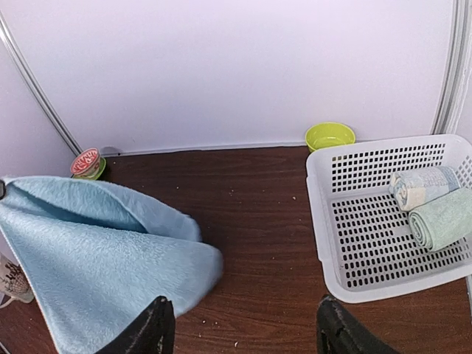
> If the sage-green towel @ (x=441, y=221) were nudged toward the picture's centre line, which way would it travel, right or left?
left
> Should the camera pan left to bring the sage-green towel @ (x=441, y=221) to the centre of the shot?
no
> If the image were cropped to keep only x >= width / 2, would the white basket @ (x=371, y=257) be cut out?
no
